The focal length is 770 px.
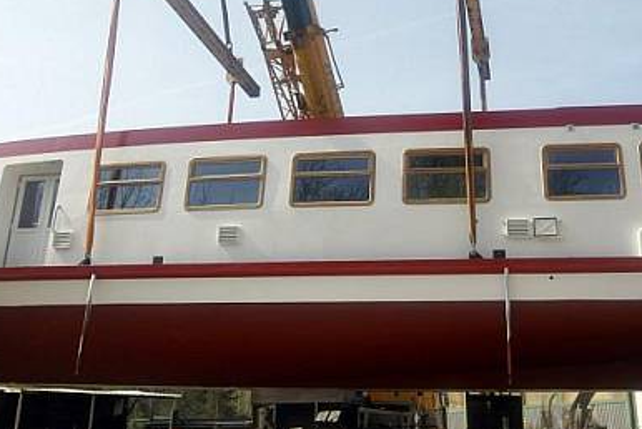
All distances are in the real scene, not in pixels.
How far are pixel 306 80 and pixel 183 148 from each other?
312 cm

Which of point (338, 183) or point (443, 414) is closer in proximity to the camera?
point (338, 183)

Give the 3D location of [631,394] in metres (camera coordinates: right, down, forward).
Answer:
(11.10, 6.40, 27.57)

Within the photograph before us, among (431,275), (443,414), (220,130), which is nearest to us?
(431,275)

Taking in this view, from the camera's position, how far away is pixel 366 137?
12097 mm

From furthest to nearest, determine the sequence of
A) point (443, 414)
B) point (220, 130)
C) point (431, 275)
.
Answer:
point (443, 414)
point (220, 130)
point (431, 275)

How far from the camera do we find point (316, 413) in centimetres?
1721

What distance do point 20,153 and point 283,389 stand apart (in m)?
6.20

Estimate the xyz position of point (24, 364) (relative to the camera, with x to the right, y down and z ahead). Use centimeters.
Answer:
(-466, 233, 1287)

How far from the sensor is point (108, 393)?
813 inches

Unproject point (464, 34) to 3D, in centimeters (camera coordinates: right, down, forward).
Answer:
(234, -292, 1208)

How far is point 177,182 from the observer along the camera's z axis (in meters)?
12.8

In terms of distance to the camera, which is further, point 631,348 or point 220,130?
point 220,130

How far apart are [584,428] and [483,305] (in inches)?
683

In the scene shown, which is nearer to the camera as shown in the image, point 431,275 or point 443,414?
point 431,275

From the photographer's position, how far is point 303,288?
11.3m

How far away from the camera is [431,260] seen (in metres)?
11.1

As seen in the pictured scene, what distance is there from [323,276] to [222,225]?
81.3 inches

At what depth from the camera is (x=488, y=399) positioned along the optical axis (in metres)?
14.6

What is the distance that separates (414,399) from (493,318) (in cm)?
967

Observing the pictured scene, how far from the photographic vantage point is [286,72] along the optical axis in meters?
16.2

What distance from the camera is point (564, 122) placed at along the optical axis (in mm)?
11576

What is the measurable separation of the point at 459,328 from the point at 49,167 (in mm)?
7741
